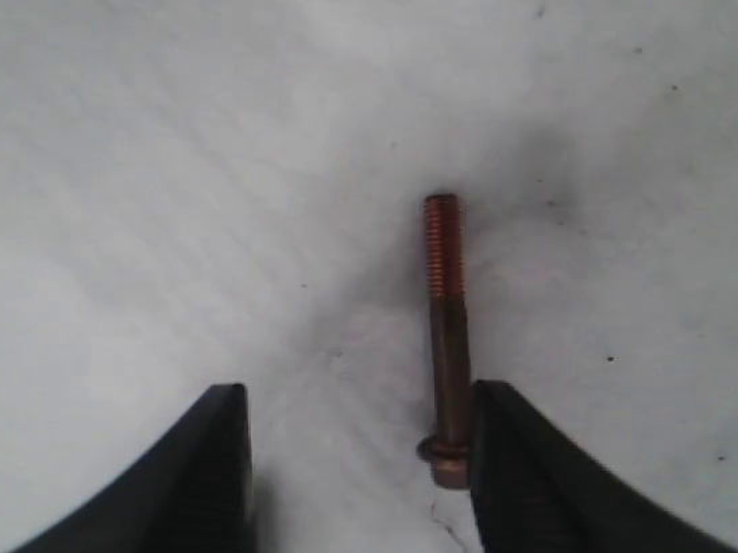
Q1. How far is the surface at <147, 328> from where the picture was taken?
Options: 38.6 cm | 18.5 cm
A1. 18.5 cm

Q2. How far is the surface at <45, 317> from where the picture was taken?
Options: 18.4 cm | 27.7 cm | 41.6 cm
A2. 18.4 cm

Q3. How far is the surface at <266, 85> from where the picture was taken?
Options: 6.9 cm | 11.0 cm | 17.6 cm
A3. 17.6 cm

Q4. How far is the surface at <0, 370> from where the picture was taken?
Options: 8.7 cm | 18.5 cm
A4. 18.5 cm

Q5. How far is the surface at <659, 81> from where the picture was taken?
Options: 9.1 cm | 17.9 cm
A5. 17.9 cm

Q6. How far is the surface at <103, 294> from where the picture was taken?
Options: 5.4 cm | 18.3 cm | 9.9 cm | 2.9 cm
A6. 18.3 cm

